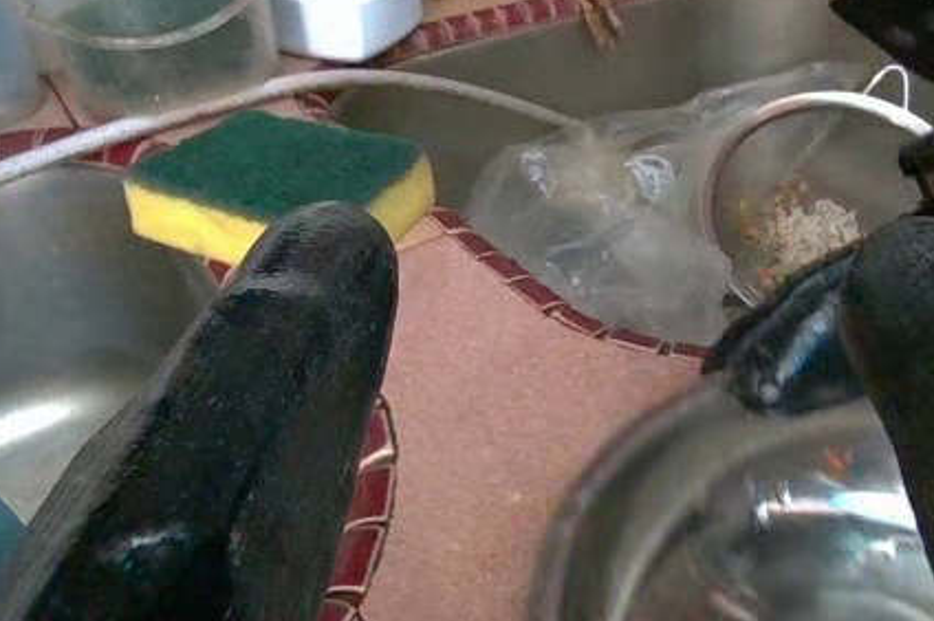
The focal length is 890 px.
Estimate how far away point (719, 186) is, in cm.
55.2
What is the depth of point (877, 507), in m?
0.21
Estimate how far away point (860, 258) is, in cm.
10.2
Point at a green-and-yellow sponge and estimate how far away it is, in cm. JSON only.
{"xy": [205, 197], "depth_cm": 31.6}
